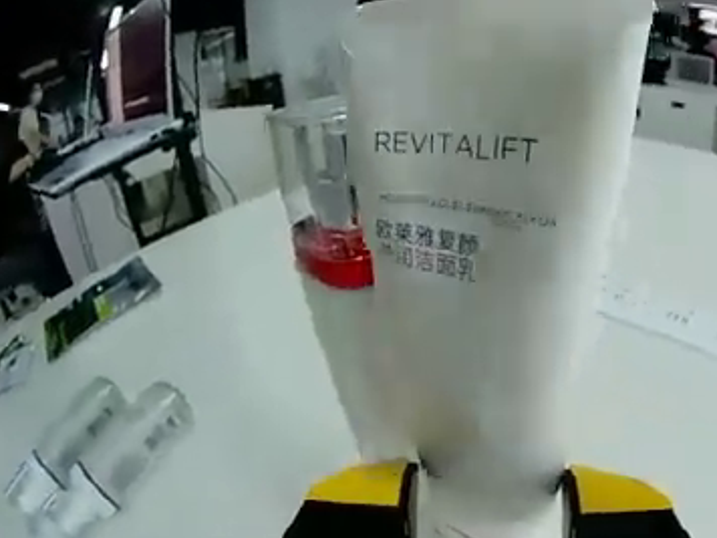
Please verify whether the lens is less than 62 millimeters from point [707, 440]. True or false? Answer: False.
depth from camera for point [313, 371]
I need it in millimetres. Answer: 270 millimeters.
What is the Euclidean distance between point [657, 331] and point [625, 103]? I need it in millimetres. Answer: 247 millimeters.
What depth does the camera see point [657, 331] at? I need it in millimetres. Answer: 230 millimeters.
Camera-to-point [448, 214] range? I need it in millimetres. Answer: 72 millimeters.
